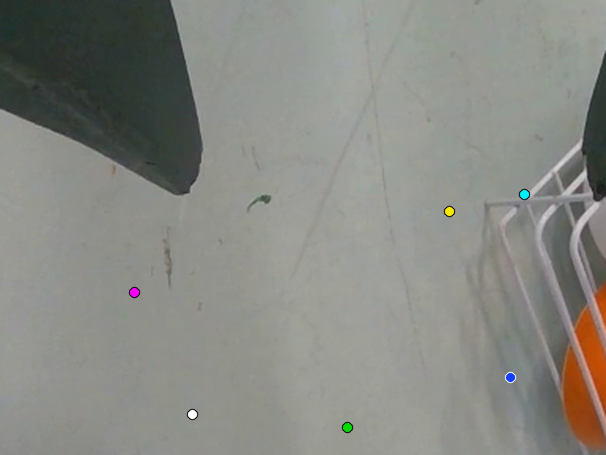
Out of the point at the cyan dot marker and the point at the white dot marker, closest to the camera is the point at the white dot marker.
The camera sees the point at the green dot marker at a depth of 34 centimeters.
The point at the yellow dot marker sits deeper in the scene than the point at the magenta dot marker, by 9 centimeters.
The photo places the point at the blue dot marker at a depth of 40 centimeters.
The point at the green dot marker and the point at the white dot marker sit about 9 centimeters from each other.
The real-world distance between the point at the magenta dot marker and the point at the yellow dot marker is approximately 17 centimeters.
